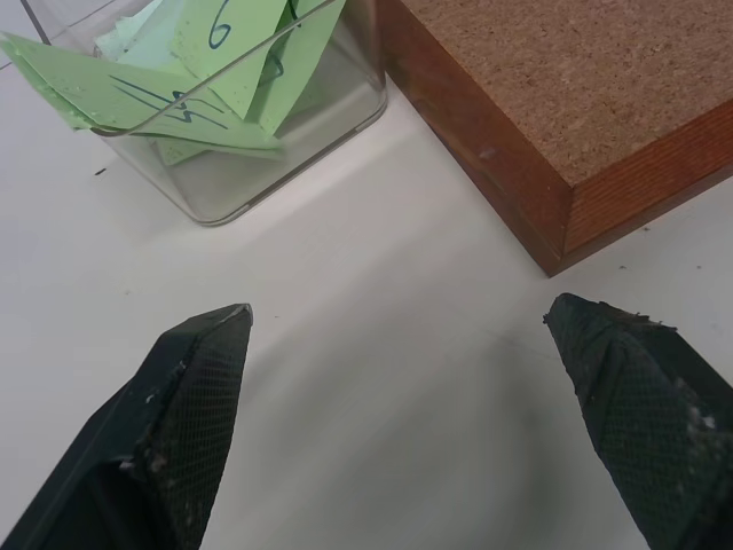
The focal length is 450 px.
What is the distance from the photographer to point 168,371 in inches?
2.63

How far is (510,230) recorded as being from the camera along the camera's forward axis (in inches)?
6.08

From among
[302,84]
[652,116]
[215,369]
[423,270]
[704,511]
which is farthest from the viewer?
[302,84]

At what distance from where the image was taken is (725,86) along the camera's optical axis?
0.119 m

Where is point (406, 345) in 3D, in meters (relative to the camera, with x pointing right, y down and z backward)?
(0.013, 0.022, -0.144)

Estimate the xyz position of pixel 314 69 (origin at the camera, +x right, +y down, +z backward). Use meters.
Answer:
(-0.020, -0.081, -0.174)

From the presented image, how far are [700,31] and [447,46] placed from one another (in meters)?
0.073

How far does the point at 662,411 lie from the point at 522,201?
0.087 m

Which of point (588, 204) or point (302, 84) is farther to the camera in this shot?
point (302, 84)

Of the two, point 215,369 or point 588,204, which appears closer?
point 215,369

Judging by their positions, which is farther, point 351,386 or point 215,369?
point 351,386

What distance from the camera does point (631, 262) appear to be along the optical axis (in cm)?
13.4

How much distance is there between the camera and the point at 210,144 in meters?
0.171

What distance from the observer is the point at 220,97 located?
170mm

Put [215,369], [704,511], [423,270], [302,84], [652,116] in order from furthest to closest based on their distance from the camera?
[302,84], [423,270], [652,116], [215,369], [704,511]

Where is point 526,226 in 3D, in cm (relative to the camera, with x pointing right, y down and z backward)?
(5.2, -1.7, -14.6)

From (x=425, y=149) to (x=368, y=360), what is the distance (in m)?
0.085

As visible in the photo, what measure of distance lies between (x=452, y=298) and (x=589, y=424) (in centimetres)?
6.6

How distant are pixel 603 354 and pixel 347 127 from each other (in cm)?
14.6

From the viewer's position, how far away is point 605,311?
3.36 inches

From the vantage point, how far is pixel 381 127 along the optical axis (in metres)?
0.186

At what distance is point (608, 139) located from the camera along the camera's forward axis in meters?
0.121

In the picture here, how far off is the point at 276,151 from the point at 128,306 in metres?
0.085
